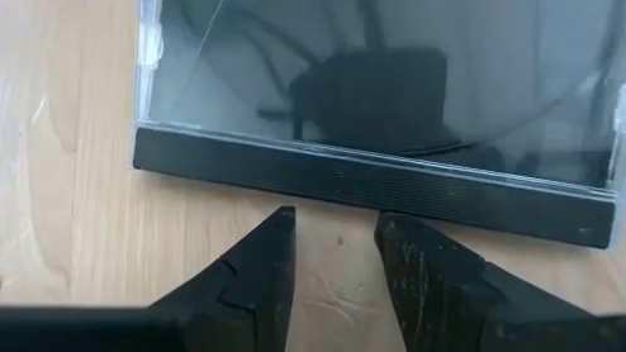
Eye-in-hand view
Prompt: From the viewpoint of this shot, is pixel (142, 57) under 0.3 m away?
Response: yep

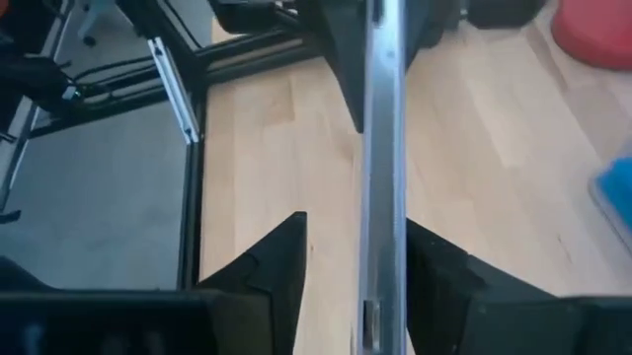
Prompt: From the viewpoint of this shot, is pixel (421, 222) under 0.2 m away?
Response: nope

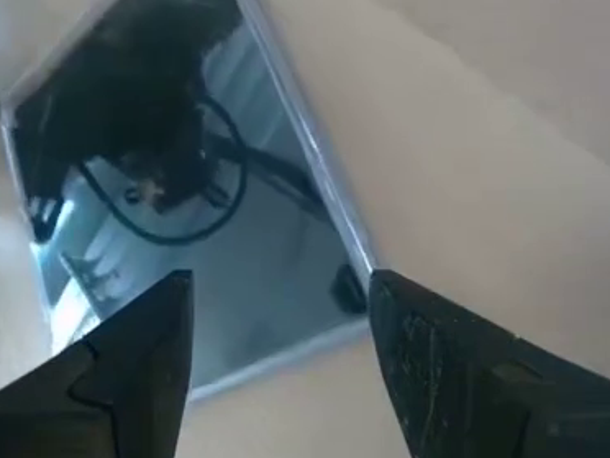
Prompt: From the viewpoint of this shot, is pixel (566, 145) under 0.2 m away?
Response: yep

